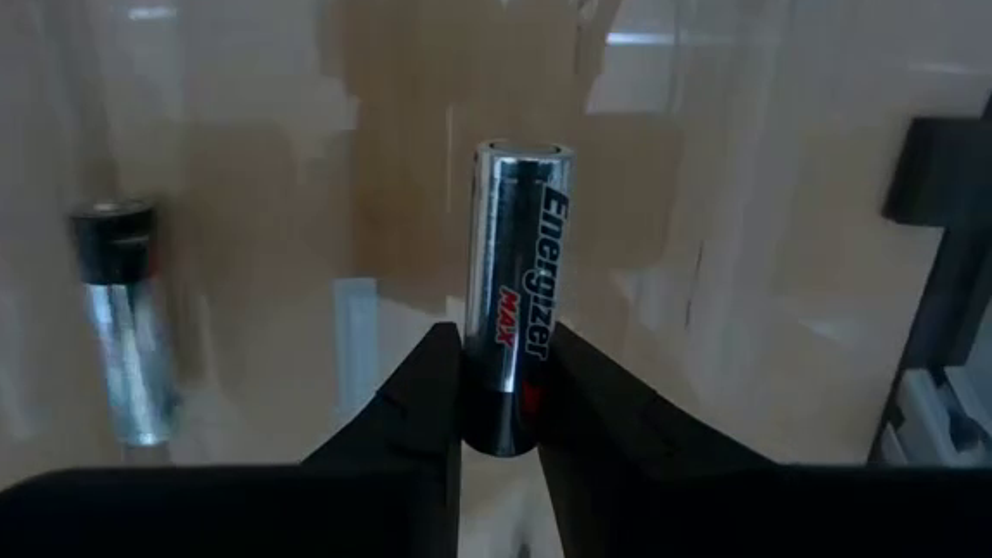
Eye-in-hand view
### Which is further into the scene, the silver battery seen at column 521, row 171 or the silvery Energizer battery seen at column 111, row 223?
The silvery Energizer battery

